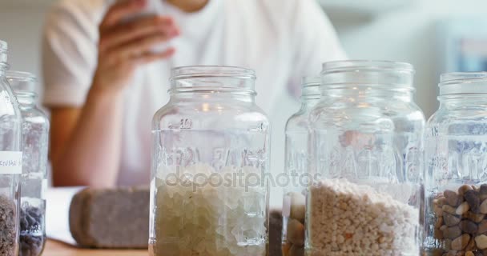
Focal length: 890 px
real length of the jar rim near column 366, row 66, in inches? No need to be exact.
Maybe 3 inches.
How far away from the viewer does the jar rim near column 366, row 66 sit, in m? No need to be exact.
Close to 0.84 meters.
